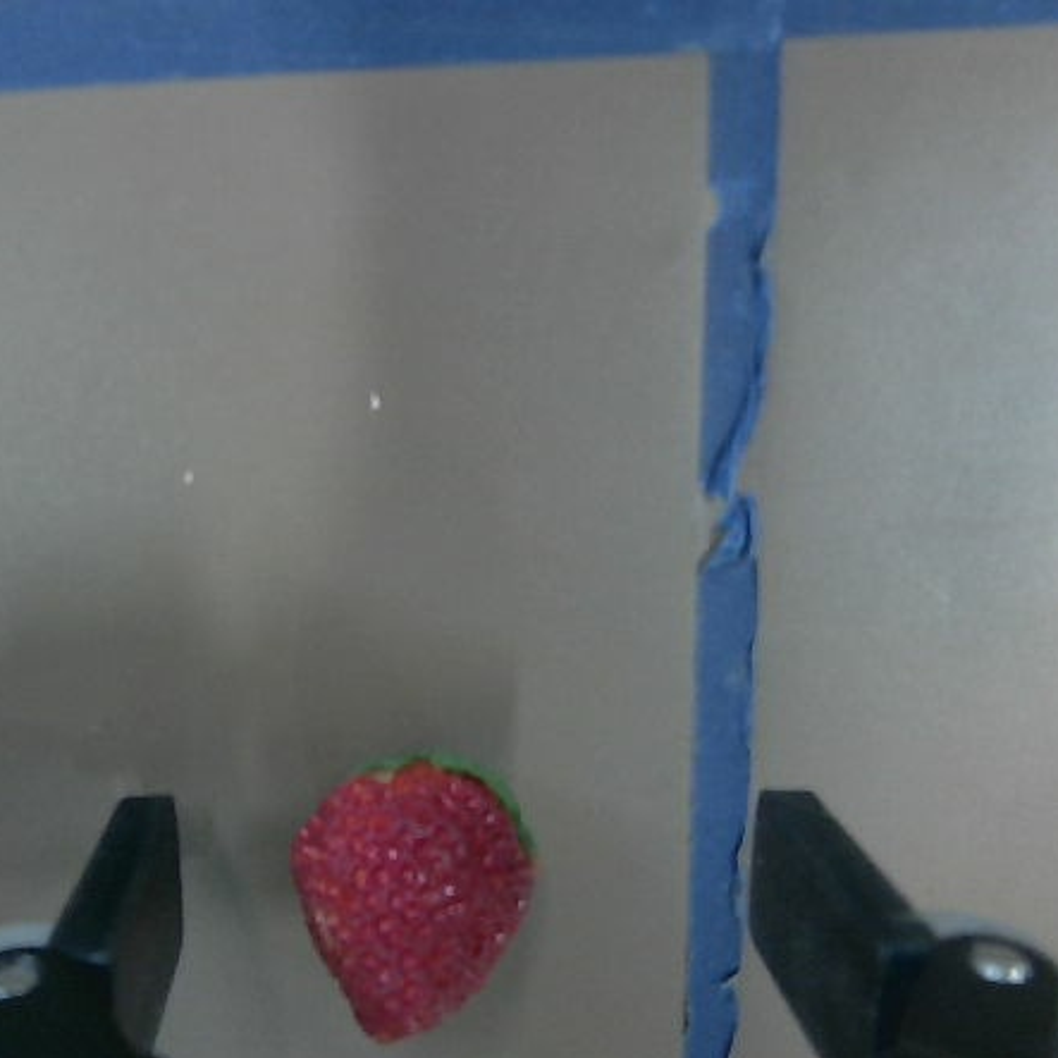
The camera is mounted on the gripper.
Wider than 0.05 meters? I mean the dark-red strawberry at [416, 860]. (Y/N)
N
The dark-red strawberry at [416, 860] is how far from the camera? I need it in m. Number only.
0.142
